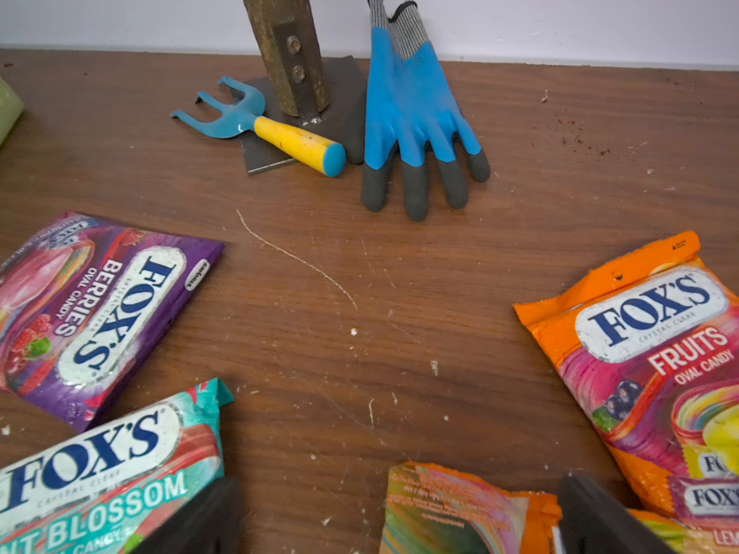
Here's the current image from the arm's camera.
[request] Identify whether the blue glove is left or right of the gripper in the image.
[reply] right
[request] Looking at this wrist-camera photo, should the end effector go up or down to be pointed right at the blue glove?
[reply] up
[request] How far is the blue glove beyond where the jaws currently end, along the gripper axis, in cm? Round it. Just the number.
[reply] 29
